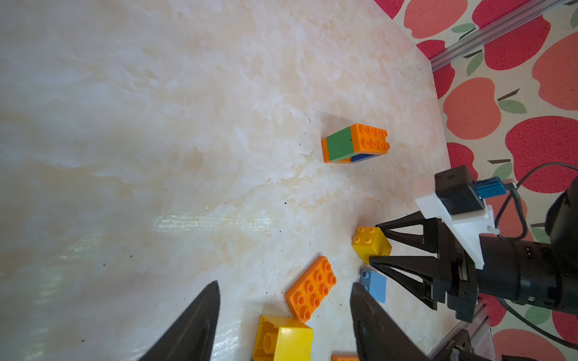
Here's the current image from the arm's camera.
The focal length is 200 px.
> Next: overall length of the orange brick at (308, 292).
Approx. 2.5 inches.
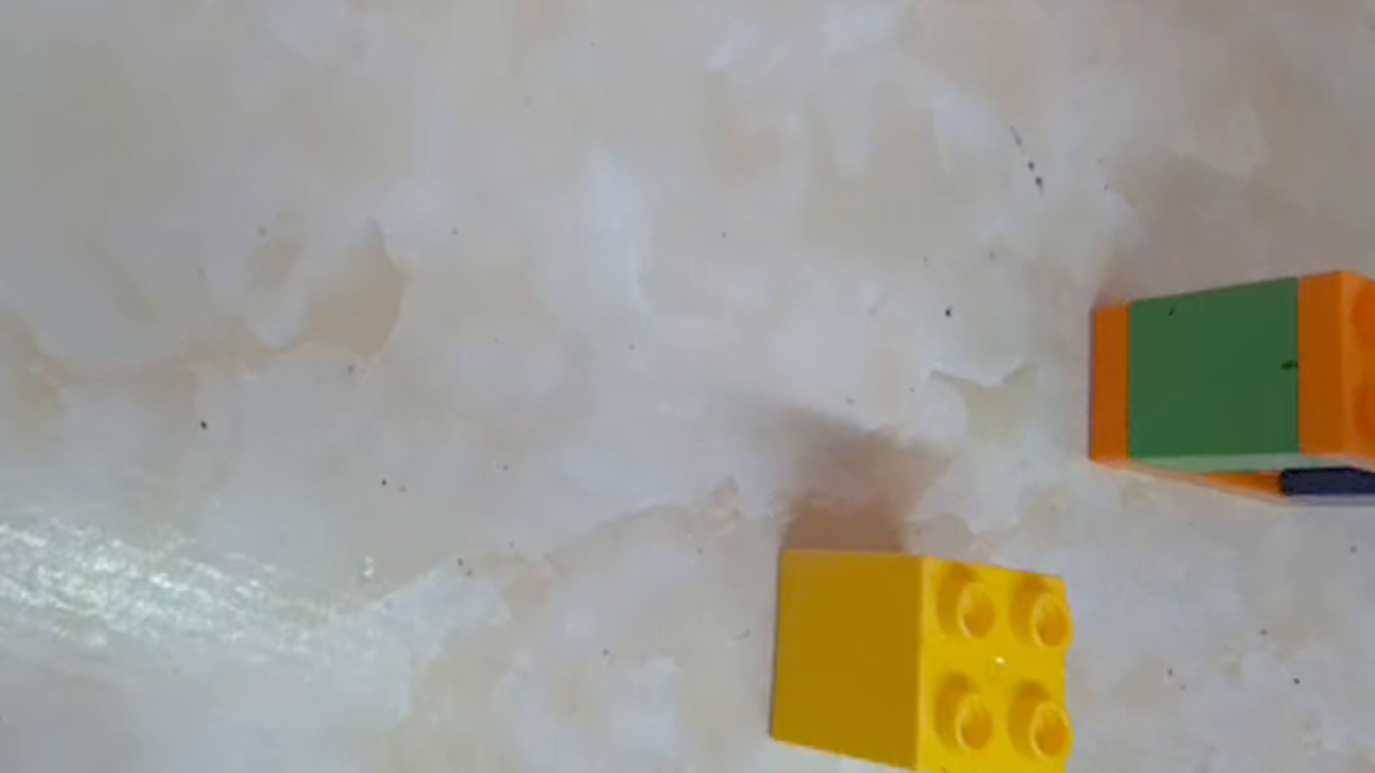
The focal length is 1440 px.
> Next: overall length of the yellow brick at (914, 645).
Approx. 1.9 inches.
